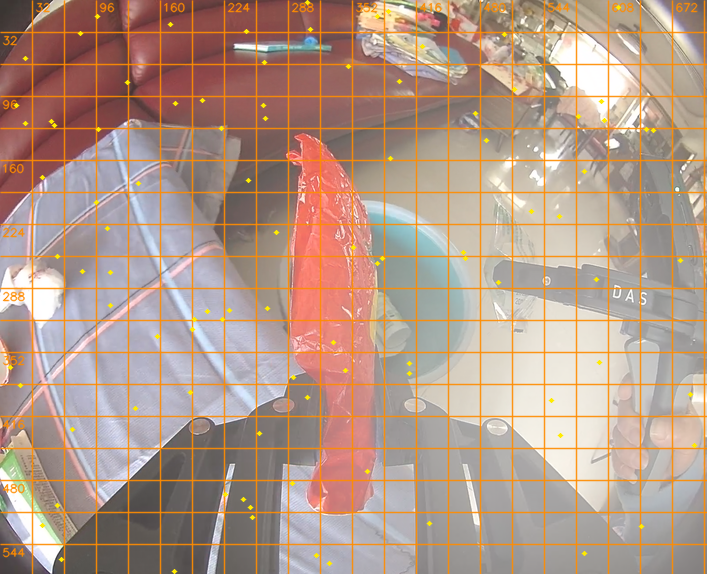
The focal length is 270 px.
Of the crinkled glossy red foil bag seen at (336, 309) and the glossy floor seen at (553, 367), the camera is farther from the glossy floor.
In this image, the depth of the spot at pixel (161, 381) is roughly 15.2 cm.
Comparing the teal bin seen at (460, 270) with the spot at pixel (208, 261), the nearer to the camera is the spot at pixel (208, 261).
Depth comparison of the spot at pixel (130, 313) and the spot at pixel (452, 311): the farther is the spot at pixel (452, 311).
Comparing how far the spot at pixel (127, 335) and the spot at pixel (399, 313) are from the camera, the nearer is the spot at pixel (127, 335).
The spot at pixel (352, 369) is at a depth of 8.4 cm.
